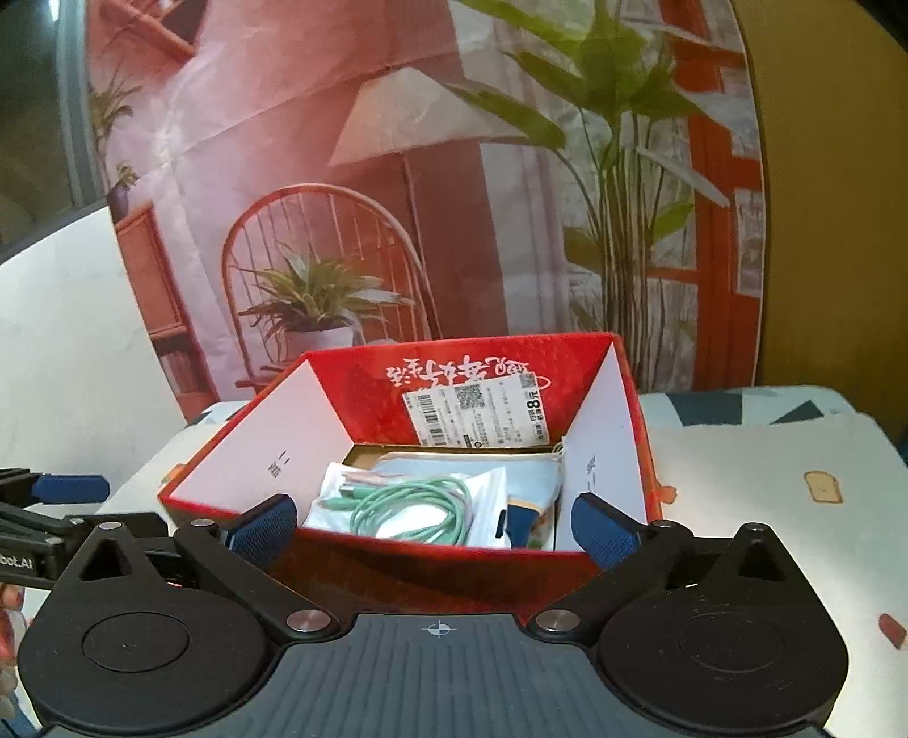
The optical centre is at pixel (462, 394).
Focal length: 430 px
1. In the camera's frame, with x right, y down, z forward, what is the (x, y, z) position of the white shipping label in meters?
0.038, 0.019, 0.410
